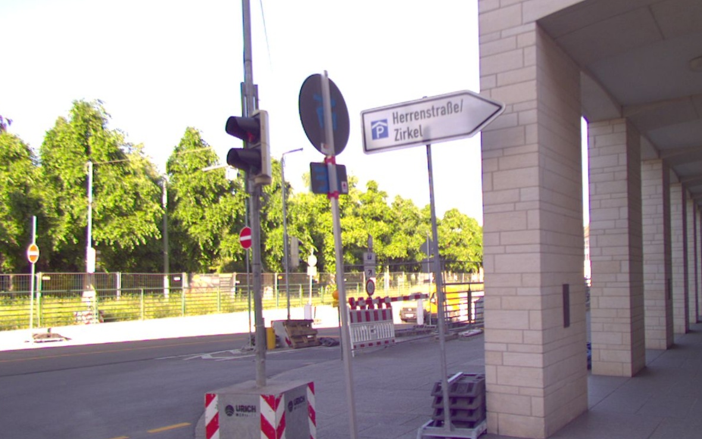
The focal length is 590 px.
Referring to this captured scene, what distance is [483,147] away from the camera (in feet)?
17.6

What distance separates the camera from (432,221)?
6543 cm

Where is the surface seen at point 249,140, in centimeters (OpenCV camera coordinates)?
(-86, -65, 526)

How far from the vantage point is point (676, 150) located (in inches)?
439

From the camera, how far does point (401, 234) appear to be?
180 ft

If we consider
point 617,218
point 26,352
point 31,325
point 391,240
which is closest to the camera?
point 617,218

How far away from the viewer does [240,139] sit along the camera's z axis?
5.34m

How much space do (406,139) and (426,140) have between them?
19 centimetres

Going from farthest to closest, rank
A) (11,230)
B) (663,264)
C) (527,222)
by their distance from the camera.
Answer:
(11,230)
(663,264)
(527,222)

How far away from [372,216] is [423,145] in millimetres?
47112

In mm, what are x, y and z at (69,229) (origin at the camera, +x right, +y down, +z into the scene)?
(-12909, 463, 28225)

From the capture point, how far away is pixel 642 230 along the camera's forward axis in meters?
8.88

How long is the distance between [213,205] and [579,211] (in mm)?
33007

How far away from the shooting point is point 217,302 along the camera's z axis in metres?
27.4

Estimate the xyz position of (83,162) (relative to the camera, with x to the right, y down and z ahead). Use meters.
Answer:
(-12.66, -2.56, 29.44)

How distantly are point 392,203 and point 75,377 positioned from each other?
49884 mm

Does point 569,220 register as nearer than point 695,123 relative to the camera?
Yes

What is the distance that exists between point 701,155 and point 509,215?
8.08m

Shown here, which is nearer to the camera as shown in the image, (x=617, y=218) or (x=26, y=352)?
(x=617, y=218)

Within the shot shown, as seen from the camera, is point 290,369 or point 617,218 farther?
point 290,369

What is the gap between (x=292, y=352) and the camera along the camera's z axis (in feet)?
54.3

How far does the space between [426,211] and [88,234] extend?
1685 inches

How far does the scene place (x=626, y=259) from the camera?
8.19 metres
